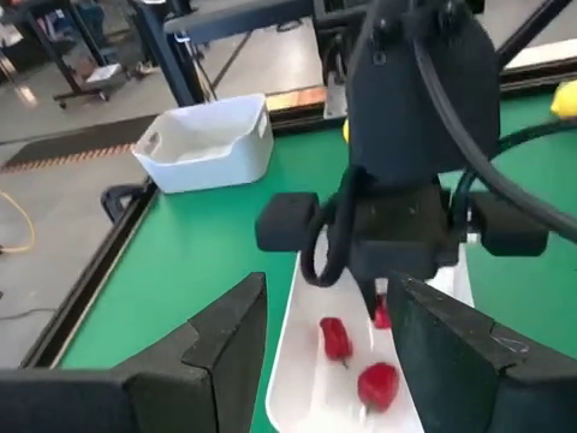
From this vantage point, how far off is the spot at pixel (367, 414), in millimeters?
293mm, roughly.

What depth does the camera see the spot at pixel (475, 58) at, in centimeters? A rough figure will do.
I'd estimate 15cm.

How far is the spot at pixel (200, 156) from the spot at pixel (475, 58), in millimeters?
I get 576mm.

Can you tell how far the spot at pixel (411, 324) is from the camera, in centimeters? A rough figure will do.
It's roughly 9cm from the lens.

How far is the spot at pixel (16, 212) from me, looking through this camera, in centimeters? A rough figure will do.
263cm from the camera.

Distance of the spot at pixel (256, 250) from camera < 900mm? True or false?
True.

